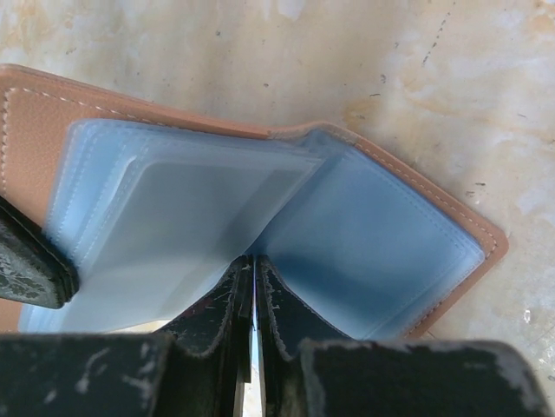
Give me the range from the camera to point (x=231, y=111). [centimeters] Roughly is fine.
Depth: 17cm.
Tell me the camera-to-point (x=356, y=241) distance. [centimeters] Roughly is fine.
It's about 14cm away.
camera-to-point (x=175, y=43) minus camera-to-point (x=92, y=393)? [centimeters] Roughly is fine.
About 15cm further away.
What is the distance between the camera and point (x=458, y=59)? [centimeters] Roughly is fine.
It's roughly 13cm from the lens.
